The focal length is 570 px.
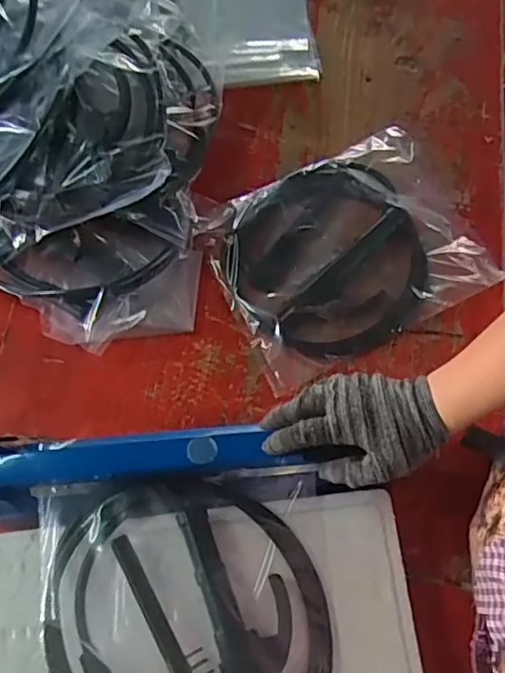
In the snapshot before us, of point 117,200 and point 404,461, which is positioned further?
point 117,200

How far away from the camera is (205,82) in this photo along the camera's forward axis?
73.9 centimetres

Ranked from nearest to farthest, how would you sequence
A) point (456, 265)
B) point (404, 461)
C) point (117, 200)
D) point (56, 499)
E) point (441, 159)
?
point (404, 461) → point (56, 499) → point (117, 200) → point (456, 265) → point (441, 159)

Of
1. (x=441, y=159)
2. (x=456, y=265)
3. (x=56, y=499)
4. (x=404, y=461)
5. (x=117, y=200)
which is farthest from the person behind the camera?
(x=441, y=159)

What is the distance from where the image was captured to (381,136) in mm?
715

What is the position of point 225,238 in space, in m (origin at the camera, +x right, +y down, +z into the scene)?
(-0.031, -0.110, 0.669)

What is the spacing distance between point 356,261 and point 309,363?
0.443 feet

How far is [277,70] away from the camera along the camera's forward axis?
795 millimetres

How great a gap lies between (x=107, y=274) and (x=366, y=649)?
1.535ft

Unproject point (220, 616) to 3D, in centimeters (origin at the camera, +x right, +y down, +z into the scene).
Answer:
(-2.6, 23.1, 44.9)

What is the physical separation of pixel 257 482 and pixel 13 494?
0.695 ft

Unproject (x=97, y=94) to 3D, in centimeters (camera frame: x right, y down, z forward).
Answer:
(-16.5, -25.5, 64.4)

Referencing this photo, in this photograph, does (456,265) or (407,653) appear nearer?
(407,653)

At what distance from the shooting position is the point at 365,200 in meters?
0.700

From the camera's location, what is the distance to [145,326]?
0.646 meters

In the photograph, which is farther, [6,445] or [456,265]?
[456,265]

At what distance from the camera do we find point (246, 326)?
2.108 ft

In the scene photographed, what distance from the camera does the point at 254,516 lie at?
1.622 ft

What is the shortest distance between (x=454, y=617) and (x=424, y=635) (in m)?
0.035

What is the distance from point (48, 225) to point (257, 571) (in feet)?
1.376

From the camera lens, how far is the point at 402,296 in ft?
2.152

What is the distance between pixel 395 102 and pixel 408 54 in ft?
0.261

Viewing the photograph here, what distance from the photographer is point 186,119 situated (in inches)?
27.60
